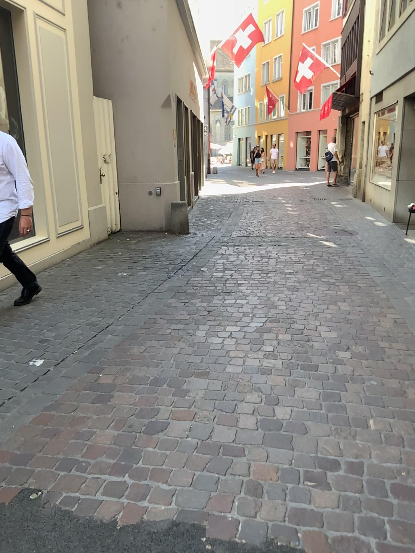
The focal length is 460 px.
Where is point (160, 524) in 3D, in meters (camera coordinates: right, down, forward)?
(-0.18, 0.91, 1.68)

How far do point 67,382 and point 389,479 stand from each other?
6.05ft

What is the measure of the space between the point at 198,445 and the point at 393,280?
3486 millimetres

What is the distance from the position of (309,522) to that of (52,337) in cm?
244

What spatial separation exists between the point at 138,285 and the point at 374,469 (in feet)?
10.7

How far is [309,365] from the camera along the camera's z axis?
9.68ft

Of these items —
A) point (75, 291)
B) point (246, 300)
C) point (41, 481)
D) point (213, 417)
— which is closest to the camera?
point (41, 481)

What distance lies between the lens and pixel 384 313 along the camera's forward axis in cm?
390

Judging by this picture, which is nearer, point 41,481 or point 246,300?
point 41,481

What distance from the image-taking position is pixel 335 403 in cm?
249

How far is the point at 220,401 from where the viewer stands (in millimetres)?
2525

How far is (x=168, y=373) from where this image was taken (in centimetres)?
287

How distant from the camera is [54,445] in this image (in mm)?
2176

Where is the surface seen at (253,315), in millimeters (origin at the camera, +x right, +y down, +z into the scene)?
(374, 341, 3875)

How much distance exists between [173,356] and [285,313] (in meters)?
1.22

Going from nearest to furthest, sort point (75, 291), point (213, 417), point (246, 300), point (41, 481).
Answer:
point (41, 481)
point (213, 417)
point (246, 300)
point (75, 291)

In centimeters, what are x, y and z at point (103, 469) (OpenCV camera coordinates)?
(-45, 84, 199)

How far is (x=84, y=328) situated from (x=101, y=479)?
188 centimetres

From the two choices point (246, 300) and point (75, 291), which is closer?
point (246, 300)

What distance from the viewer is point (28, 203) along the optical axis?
365 cm

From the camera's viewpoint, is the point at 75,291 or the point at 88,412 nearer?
the point at 88,412

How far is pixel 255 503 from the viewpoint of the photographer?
5.83 feet

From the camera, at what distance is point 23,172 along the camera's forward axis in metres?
3.62
